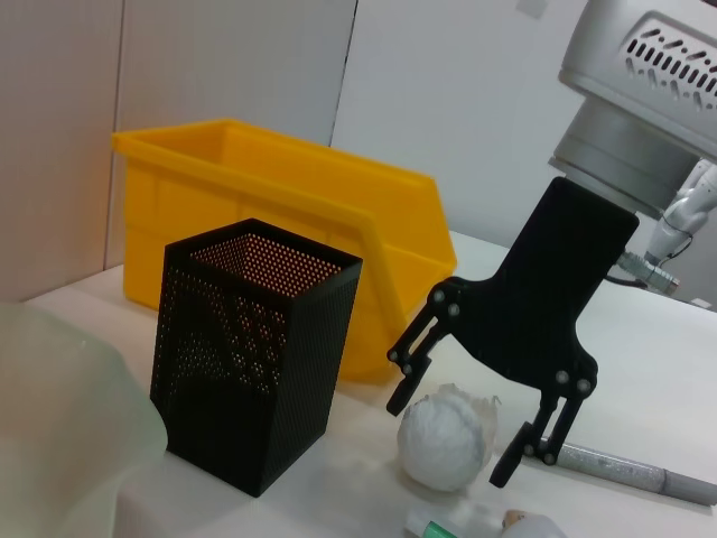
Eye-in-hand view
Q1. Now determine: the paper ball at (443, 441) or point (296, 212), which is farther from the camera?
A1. point (296, 212)

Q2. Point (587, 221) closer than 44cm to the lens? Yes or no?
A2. yes

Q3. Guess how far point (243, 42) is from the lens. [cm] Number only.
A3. 61.2

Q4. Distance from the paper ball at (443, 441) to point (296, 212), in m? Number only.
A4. 0.160

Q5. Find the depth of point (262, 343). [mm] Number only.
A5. 308

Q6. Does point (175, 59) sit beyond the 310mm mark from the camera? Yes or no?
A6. yes

